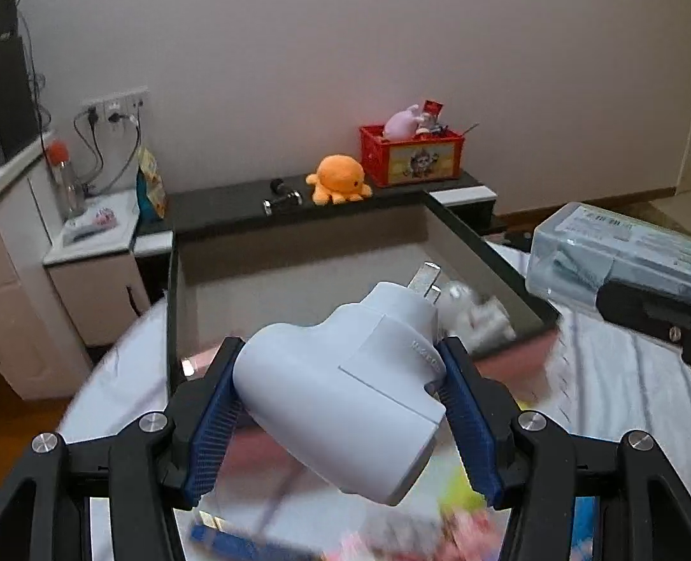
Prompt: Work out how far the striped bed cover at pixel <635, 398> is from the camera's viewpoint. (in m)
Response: 0.257 m.

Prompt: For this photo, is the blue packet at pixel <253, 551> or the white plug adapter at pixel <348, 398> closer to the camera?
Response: The white plug adapter.

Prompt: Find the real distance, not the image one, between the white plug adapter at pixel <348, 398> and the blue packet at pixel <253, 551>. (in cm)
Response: 16.8 cm.

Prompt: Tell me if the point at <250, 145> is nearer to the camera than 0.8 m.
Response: No.

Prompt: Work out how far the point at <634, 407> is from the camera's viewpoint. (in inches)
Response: 9.9 in.

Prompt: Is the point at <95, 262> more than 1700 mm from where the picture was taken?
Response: No.

